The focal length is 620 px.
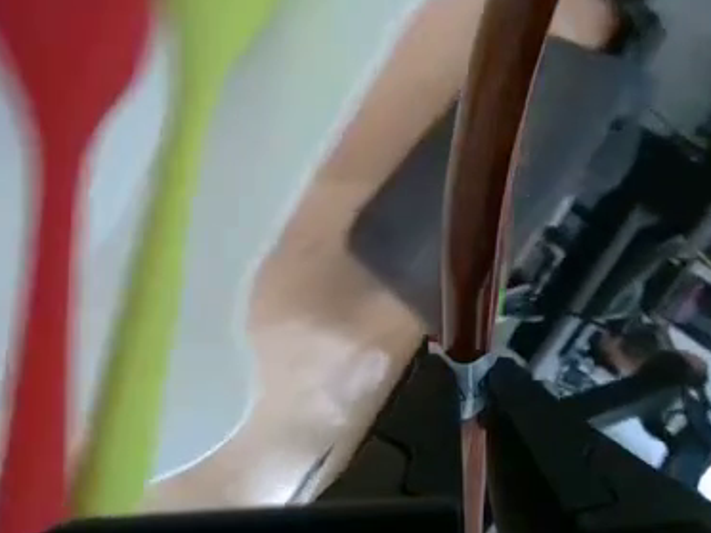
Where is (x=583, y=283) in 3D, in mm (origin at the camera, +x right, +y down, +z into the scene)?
(328, 25, 860)

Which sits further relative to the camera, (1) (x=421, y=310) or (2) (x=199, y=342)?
(1) (x=421, y=310)

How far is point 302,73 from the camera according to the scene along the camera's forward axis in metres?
0.176

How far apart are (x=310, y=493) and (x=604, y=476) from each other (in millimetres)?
604

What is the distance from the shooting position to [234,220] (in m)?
0.184

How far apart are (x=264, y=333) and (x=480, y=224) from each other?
0.272 m

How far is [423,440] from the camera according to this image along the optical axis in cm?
7.3

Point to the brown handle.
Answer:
[488,170]

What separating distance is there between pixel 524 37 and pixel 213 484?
0.403m

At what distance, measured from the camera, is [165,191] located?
0.152 meters

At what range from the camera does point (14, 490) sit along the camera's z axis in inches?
5.50

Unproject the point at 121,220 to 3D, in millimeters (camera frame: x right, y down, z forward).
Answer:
(-79, -15, 217)

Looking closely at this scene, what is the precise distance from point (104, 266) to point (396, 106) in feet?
0.524

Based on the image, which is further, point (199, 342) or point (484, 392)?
point (199, 342)

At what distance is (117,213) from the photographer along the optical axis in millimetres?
214

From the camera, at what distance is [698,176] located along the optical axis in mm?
762

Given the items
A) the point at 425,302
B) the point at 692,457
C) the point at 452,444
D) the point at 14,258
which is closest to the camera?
the point at 452,444

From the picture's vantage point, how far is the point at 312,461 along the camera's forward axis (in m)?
0.563
